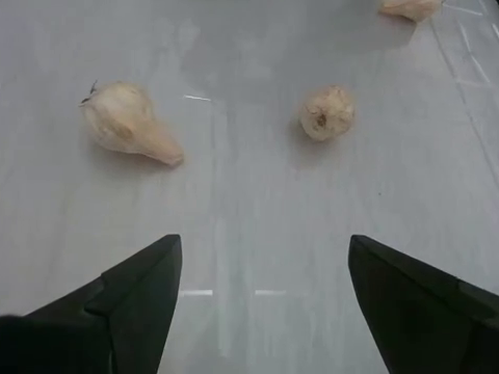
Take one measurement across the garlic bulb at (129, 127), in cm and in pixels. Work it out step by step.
Physical span ≈ 3.6 cm
Opposite edges: (102, 146), (153, 113)
Apparent span = sqrt((153 - 102)^2 + (146 - 113)^2) = 61 px
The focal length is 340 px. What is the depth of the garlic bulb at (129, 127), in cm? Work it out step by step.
Distance from the camera = focal length * physical span / apparent span = 340 * 3.6 / 61 = 20.1 cm
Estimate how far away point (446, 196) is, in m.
0.283
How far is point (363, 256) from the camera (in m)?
0.096
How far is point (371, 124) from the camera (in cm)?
29.8
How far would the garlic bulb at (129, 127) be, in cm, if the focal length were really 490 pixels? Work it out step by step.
Distance from the camera = focal length * physical span / apparent span = 490 * 3.6 / 61 = 28.9 cm
